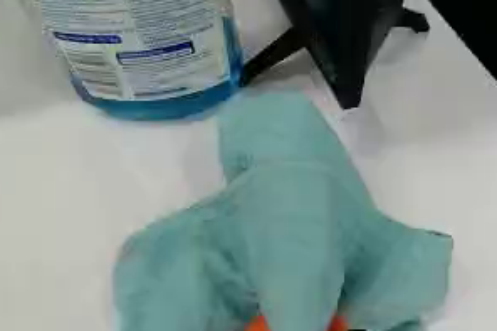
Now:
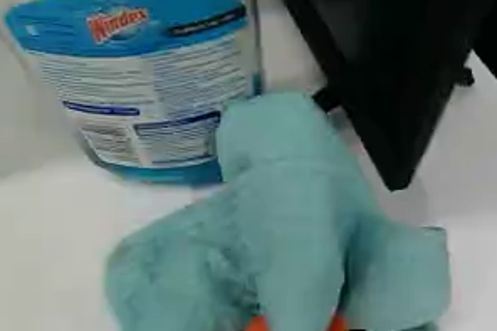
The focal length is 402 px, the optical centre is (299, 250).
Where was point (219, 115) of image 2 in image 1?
[192, 45]
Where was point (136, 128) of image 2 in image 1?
[119, 57]
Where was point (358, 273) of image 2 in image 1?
moved
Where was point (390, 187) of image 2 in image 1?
[342, 105]
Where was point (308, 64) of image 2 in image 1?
[276, 14]
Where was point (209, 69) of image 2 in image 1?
out of view
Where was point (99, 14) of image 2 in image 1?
out of view
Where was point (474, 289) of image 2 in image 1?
[424, 202]
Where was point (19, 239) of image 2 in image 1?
[17, 169]
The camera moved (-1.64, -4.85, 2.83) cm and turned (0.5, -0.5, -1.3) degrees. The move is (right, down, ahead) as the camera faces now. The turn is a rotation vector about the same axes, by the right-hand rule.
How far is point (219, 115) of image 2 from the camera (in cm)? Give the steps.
Same point in image 1: (192, 45)
Lens distortion: small
With the camera's turn undone = (192, 45) rotated by (-0.5, 0.5, 1.3) degrees = (201, 48)
Shift in y = 48 - 115 = -67 px
Pixels from centre = 48 - 250 = -202 px
Depth = (focal length * move down - pixels from centre * move ahead) / shift = (402 * (-4.85) - (-202) * 2.83) / (-67) = (-1949.7 - (-571.66)) / (-67) = -1378.04 / (-67) = 20.6 cm
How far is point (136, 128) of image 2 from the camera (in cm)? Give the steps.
Same point in image 1: (119, 57)
Lens distortion: small
With the camera's turn undone = (119, 57) rotated by (-0.5, 0.5, 1.3) degrees = (128, 58)
Shift in y = 58 - 128 = -70 px
Pixels from centre = 58 - 250 = -192 px
Depth = (focal length * move down - pixels from centre * move ahead) / shift = (402 * (-4.85) - (-192) * 2.83) / (-70) = (-1949.7 - (-543.36)) / (-70) = -1406.34 / (-70) = 20.1 cm
